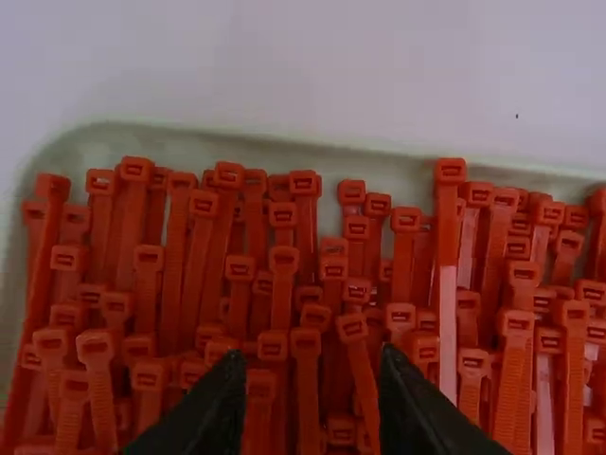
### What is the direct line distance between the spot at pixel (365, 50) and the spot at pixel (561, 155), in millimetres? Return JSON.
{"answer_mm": 86}

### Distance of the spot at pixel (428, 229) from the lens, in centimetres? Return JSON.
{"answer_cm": 12.5}

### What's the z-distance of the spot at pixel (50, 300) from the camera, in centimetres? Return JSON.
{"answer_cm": 11.7}

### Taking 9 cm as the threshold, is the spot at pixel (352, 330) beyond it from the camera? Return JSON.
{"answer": true}

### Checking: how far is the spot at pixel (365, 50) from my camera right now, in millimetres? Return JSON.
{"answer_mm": 140}

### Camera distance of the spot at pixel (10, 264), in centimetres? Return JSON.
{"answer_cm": 11.9}

